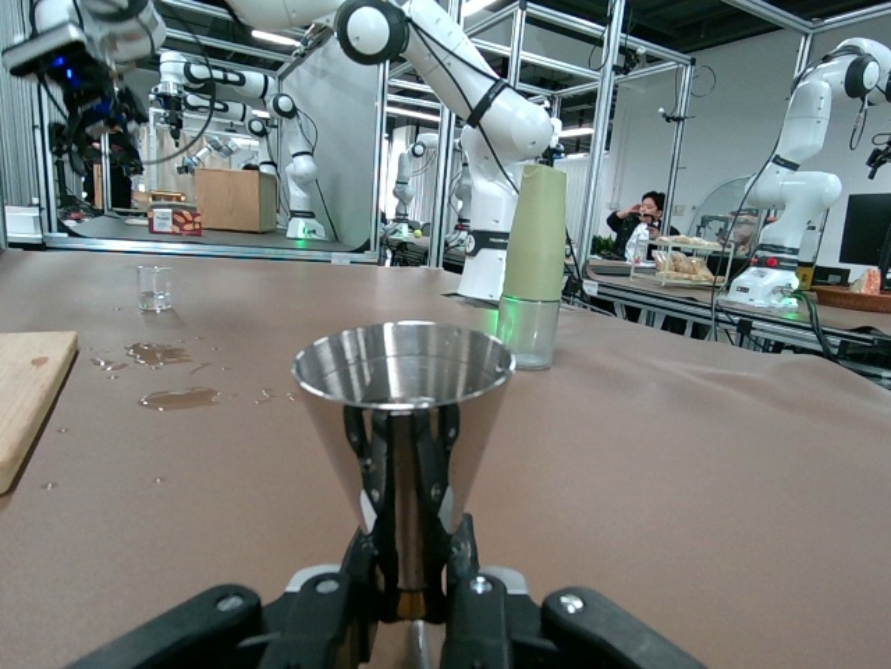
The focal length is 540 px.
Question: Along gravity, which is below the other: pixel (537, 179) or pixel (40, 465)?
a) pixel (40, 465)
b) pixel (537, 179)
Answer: a

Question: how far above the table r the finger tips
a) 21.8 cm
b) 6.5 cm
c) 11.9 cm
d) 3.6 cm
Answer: b

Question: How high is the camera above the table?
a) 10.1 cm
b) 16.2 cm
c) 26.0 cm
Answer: b

